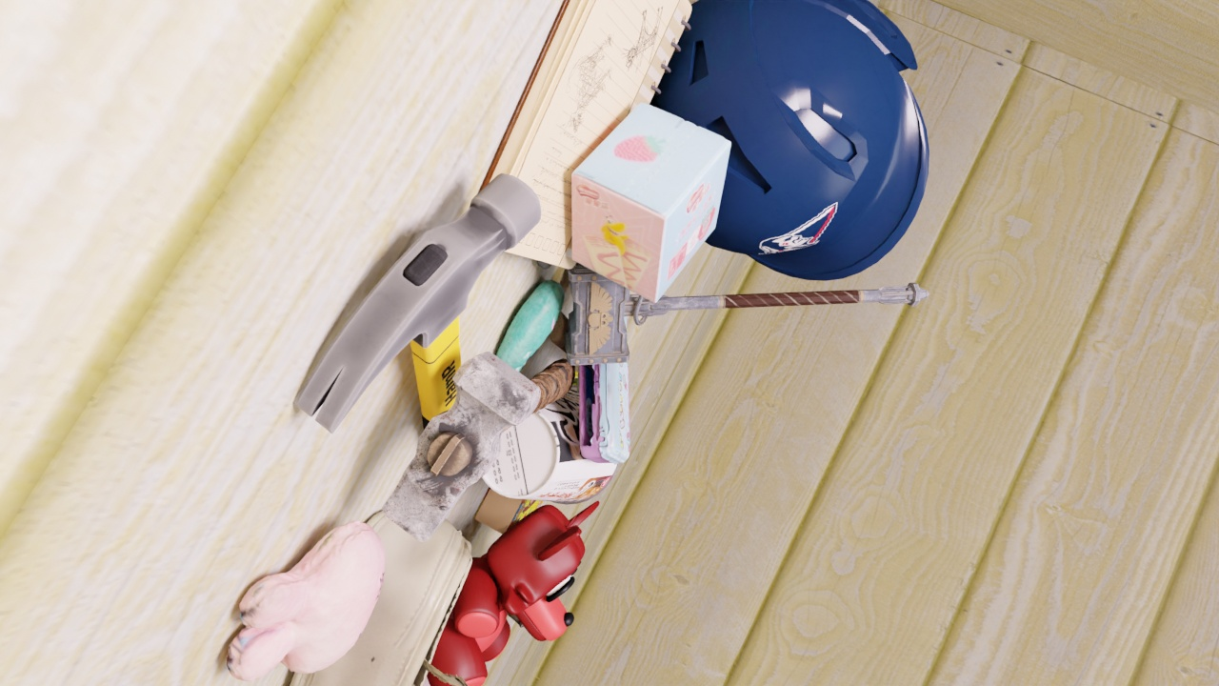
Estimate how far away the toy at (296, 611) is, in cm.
54.5
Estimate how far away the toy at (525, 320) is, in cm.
76.2
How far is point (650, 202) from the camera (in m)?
0.60
